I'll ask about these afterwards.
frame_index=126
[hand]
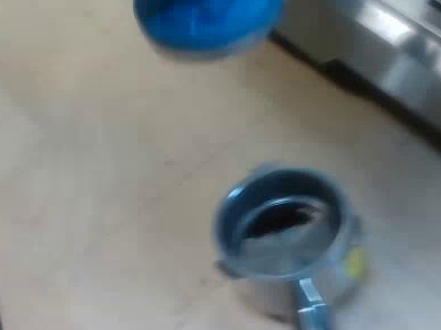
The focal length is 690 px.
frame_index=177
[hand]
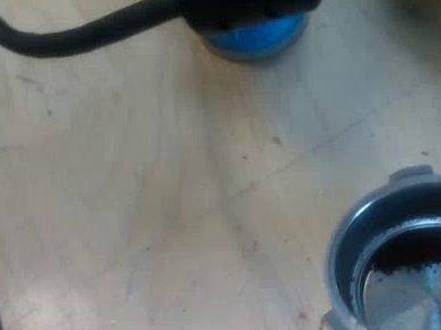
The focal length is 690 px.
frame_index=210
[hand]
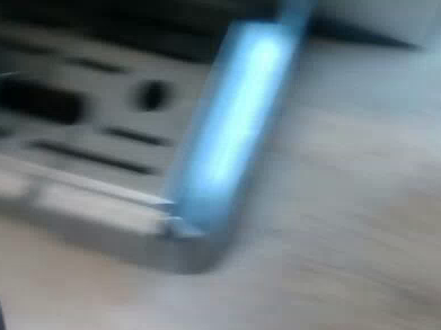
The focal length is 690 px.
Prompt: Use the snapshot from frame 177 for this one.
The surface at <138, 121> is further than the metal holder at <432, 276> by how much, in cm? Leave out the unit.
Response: 7.5

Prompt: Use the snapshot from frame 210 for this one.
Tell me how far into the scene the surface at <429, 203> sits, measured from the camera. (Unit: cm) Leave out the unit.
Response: 38.4

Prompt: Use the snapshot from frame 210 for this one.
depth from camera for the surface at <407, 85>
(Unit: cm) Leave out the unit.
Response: 41.3

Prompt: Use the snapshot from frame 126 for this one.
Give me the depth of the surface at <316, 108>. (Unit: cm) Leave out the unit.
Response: 36.3

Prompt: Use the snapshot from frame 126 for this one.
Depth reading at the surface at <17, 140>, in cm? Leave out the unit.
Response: 38.6

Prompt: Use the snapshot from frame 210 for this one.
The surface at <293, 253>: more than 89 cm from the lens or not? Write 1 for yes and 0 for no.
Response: 0

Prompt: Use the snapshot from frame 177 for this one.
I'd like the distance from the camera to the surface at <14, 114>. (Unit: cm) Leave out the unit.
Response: 30.2

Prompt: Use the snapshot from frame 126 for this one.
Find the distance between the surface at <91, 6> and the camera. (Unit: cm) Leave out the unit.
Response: 44.5

